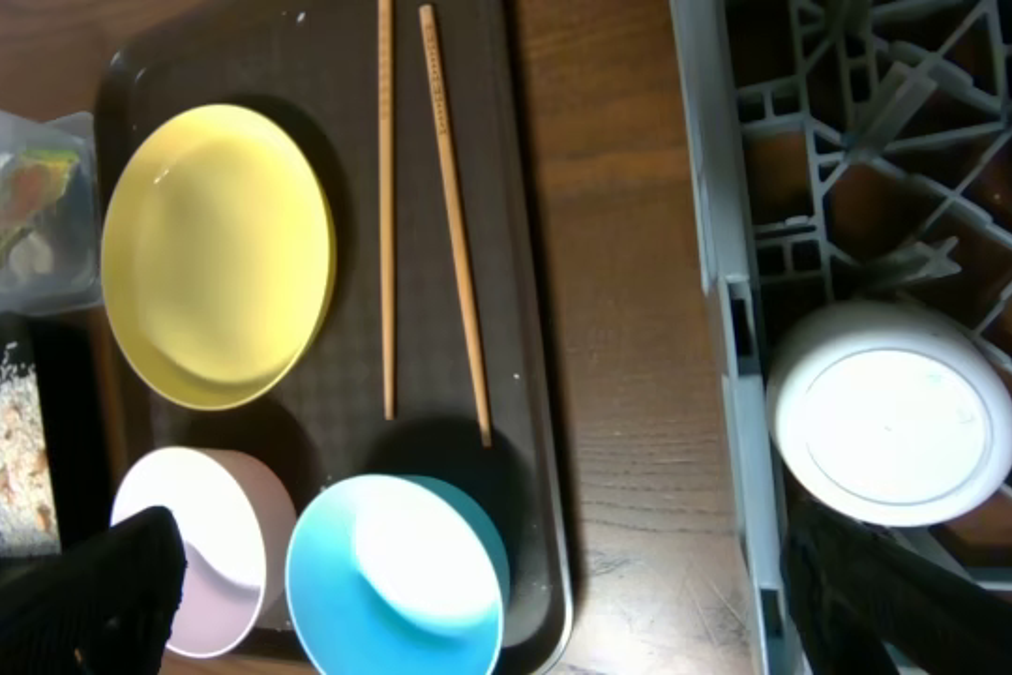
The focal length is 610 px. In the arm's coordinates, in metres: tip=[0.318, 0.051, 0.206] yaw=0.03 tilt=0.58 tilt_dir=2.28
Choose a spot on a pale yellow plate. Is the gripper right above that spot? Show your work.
Pale yellow plate: pixel (220, 233)
Spot straight below the gripper: (641, 415)
Offset right in the image ≈ -0.257 m
Offset up in the image ≈ 0.102 m
Image right, in the arm's axes = (cos(yaw), sin(yaw)) = (cos(0.03), sin(0.03)) = (1.000, 0.030)
Image up, in the arm's axes = (-sin(yaw), cos(yaw)) = (-0.030, 1.000)
Move = offset right · image right + offset up · image up = -0.257 · (1.000, 0.030) + 0.102 · (-0.030, 1.000) = (-0.260, 0.094) m
Goal = tip + move = (0.318, 0.051) + (-0.260, 0.094) = (0.058, 0.145) m
Length of the move = √((-0.260)² + 0.094²) = 0.276 m
Lined up (within 0.02 m)? 0.276 ≥ 0.02, so no
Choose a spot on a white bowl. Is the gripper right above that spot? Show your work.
White bowl: pixel (223, 495)
Spot straight below the gripper: (641, 415)
Offset right in the image ≈ -0.247 m
Offset up in the image ≈ -0.062 m
Image right, in the arm's axes = (cos(yaw), sin(yaw)) = (cos(0.03), sin(0.03)) = (1.000, 0.030)
Image up, in the arm's axes = (-sin(yaw), cos(yaw)) = (-0.030, 1.000)
Move = offset right · image right + offset up · image up = -0.247 · (1.000, 0.030) + (-0.062) · (-0.030, 1.000) = (-0.245, -0.069) m
Goal = tip + move = (0.318, 0.051) + (-0.245, -0.069) = (0.073, -0.018) m
Length of the move = √((-0.245)² + (-0.069)²) = 0.255 m
Lined up (within 0.02 m)? 0.255 ≥ 0.02, so no
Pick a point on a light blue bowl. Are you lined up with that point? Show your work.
Light blue bowl: pixel (398, 563)
Spot straight below the gripper: (641, 415)
Offset right in the image ≈ -0.132 m
Offset up in the image ≈ -0.090 m
Image right, in the arm's axes = (cos(yaw), sin(yaw)) = (cos(0.03), sin(0.03)) = (1.000, 0.030)
Image up, in the arm's axes = (-sin(yaw), cos(yaw)) = (-0.030, 1.000)
Move = offset right · image right + offset up · image up = -0.132 · (1.000, 0.030) + (-0.090) · (-0.030, 1.000) = (-0.129, -0.094) m
Goal = tip + move = (0.318, 0.051) + (-0.129, -0.094) = (0.189, -0.043) m
Length of the move = √((-0.129)² + (-0.094)²) = 0.160 m
Lined up (within 0.02 m)? 0.160 ≥ 0.02, so no
